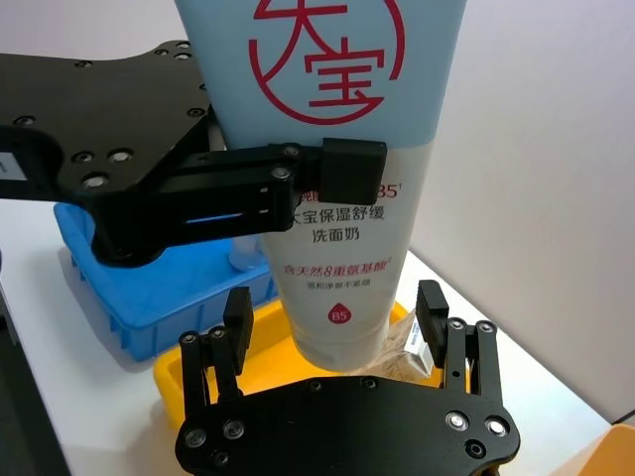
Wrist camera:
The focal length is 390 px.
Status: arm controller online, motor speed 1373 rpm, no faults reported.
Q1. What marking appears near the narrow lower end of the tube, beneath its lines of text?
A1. There is a red droplet shape with "B5" printed inside it.

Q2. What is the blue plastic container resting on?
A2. A white surface.

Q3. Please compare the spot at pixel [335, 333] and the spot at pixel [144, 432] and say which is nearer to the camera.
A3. spot at pixel [335, 333]

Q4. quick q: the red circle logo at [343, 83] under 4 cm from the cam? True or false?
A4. false

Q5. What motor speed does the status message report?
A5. The reported motor speed is 1373 rpm.

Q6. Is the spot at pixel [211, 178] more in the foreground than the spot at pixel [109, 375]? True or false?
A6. true

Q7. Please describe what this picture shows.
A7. A black robotic gripper is in the foreground while another black mechanical arm is in front of a light blue and white tube with Chinese lettering, with blue and yellow containers on a white surface behind them.

